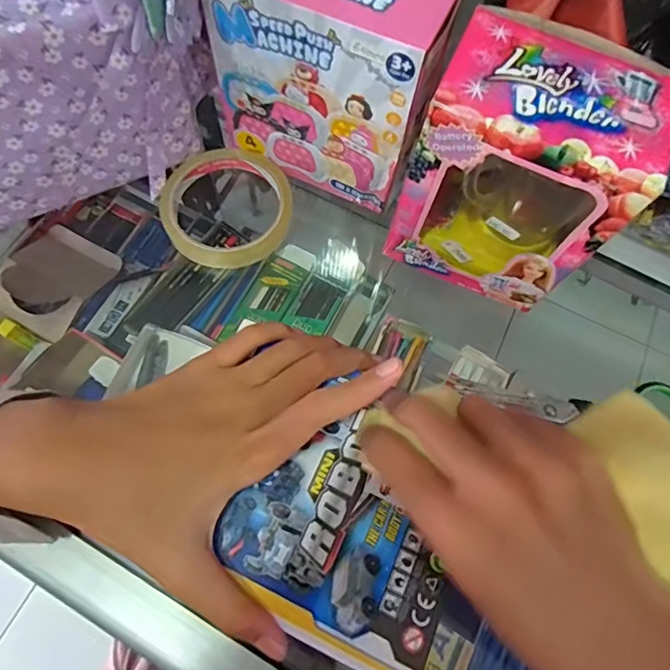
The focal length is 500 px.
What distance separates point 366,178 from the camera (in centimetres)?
32.8

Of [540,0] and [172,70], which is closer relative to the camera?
[172,70]

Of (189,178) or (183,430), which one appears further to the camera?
(189,178)

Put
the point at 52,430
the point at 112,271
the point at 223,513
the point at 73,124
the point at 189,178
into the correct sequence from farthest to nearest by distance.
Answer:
the point at 112,271
the point at 189,178
the point at 73,124
the point at 223,513
the point at 52,430

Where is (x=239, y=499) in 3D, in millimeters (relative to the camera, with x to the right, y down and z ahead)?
(-45, 76, 241)

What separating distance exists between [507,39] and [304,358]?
186 mm

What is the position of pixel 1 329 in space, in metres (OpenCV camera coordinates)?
(-0.335, -0.008, 0.502)

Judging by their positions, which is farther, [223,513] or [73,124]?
[73,124]

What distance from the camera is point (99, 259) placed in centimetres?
52.4

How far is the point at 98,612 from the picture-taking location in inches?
11.39

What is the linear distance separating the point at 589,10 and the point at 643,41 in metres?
0.28

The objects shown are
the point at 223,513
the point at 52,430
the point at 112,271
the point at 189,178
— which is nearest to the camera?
the point at 52,430

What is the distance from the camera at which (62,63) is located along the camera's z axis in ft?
0.83

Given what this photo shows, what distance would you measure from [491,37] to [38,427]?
27.5cm

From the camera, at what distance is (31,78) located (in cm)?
25.1

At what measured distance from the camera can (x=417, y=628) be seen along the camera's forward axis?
227 millimetres

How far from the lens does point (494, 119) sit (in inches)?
8.49

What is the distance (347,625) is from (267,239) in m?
0.23

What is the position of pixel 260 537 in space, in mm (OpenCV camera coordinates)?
(-34, 92, 236)

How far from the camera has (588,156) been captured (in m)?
0.21

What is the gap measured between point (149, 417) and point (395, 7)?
232 mm

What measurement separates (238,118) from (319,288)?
0.26m

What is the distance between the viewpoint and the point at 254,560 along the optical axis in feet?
0.76
